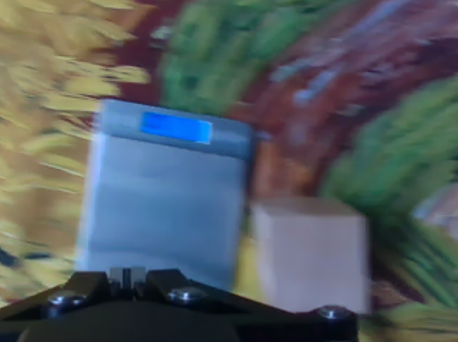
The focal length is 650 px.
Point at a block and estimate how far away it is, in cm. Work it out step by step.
Position in the image: (312, 230)
Edges: (257, 255), (367, 255)
Size in the image = 367 - 257 = 110 px
Physical size: about 6.5 cm
Distance = focal length * physical size / size in the image = 650 * 6.5 / 110 = 38.4 cm
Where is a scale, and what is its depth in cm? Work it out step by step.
Position in the image: (168, 178)
Edges: (87, 184), (243, 206)
Size in the image = sqrt((243 - 87)^2 + (206 - 184)^2) = 158 px
Physical size: about 10.6 cm
Distance = focal length * physical size / size in the image = 650 * 10.6 / 158 = 43.6 cm
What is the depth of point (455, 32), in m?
0.439
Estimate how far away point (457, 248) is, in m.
0.444
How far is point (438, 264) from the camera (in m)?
0.445
